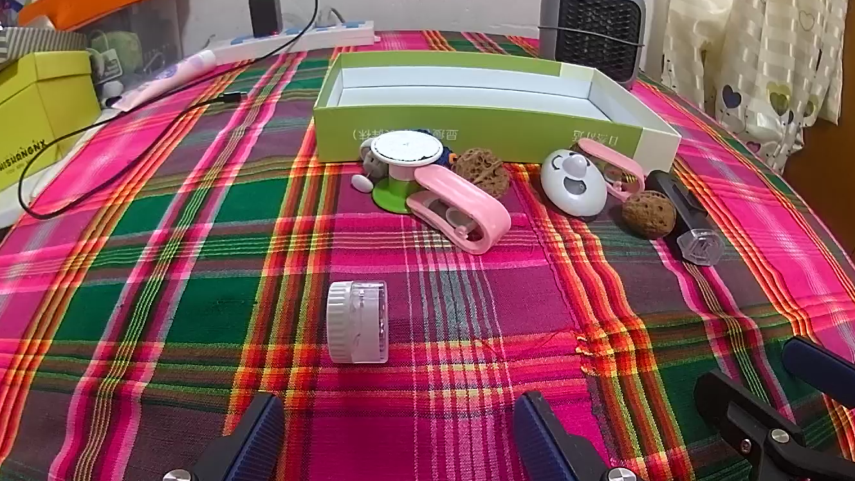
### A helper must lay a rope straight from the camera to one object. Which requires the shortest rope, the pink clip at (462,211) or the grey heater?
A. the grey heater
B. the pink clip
B. the pink clip

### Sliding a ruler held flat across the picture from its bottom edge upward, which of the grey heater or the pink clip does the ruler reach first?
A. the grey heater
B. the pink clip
B. the pink clip

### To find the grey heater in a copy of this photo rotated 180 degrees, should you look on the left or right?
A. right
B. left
B. left

